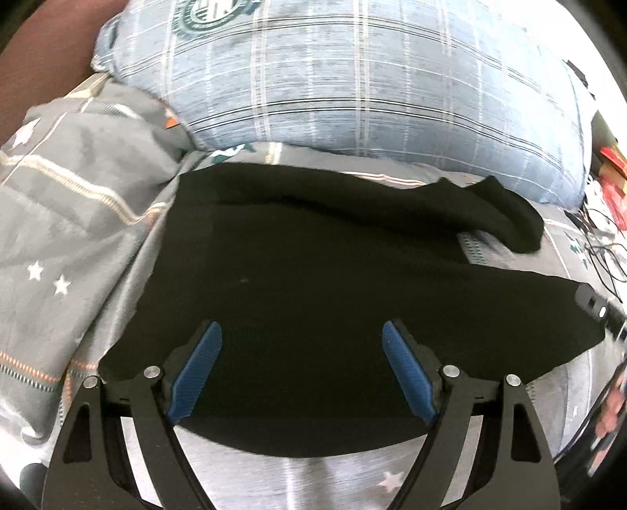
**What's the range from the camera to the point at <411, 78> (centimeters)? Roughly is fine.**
28

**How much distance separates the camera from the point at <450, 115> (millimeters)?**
307

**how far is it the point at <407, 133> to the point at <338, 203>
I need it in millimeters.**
257

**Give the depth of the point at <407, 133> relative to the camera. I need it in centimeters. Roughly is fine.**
34

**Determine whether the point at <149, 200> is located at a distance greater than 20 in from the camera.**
No

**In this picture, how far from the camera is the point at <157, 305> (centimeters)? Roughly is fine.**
15

